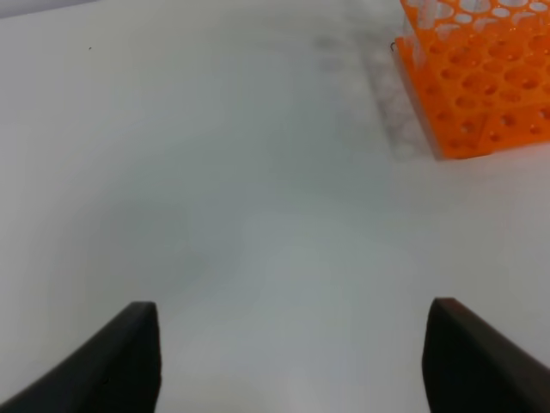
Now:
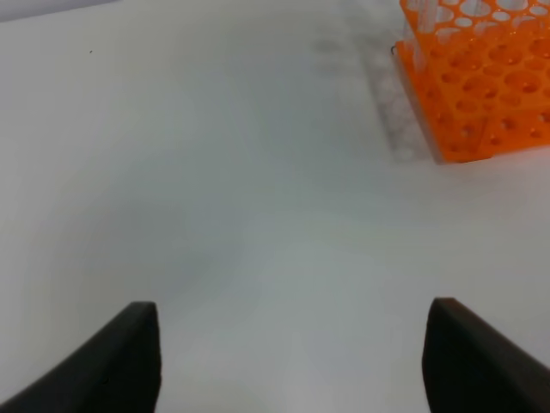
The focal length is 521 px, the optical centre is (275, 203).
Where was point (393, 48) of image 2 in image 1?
[392, 44]
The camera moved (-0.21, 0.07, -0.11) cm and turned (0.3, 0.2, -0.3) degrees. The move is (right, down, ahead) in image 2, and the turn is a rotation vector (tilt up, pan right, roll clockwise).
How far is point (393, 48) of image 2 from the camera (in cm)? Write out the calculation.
In image 1: (392, 44)
Lens distortion: small
Corrected for the turn = (392, 44) rotated by (-0.3, -0.2, 0.3) degrees = (391, 48)
Parallax in x = 391 − 393 = -2 px, too small to triangulate
Depth ≈ 58.1 cm
